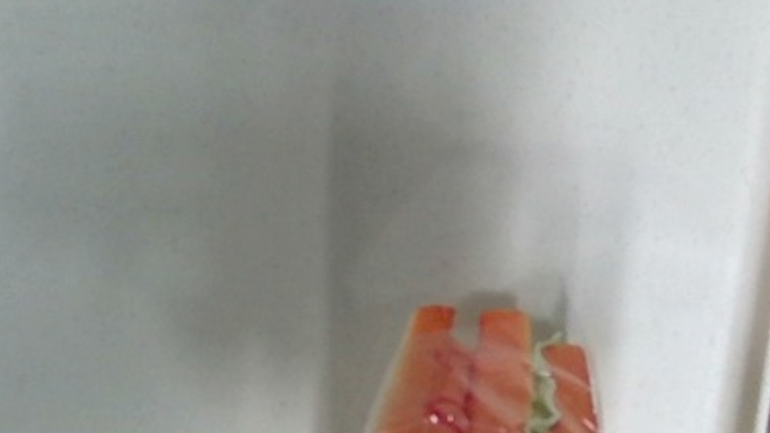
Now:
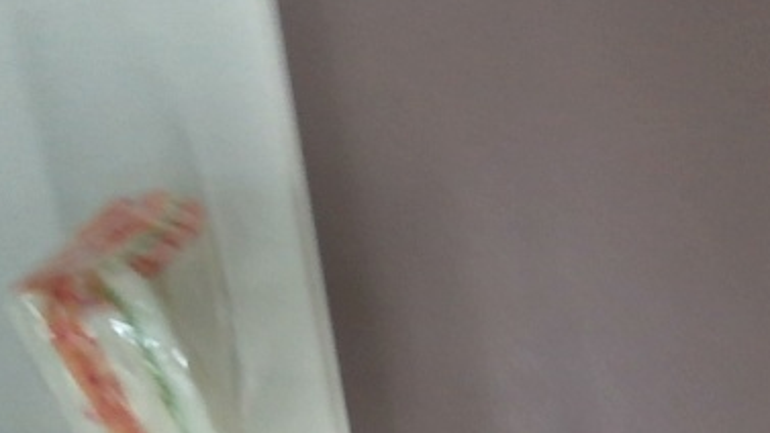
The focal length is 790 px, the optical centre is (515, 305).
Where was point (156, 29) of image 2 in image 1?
[600, 15]
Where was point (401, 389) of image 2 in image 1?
out of view
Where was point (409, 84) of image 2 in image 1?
out of view
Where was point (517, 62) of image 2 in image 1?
out of view
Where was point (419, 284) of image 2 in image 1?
out of view
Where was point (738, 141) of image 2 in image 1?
out of view
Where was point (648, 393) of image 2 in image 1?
out of view
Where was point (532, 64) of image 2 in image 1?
out of view
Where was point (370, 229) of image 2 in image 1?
out of view
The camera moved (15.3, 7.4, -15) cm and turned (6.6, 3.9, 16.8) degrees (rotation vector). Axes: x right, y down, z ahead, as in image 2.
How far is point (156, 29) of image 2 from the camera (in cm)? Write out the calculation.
Same point in image 1: (600, 15)
Lens distortion: small
Without the rotation = (600, 15) rotated by (-6.6, -3.9, -16.8) degrees = (473, 110)
Parallax in x = 473 - 156 = 317 px
Pixels from centre = 473 - 515 = -42 px
Depth = (focal length · move right - pixels from centre · move ahead) / parallax = (790 · 15.3 - (-42) · (-15)) / 317 = (12087 - 630) / 317 = 11457 / 317 = 36.1 cm
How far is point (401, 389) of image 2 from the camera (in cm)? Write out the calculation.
Same point in image 1: out of view, so can't triangulate
Estimated depth ≈ 37.2 cm
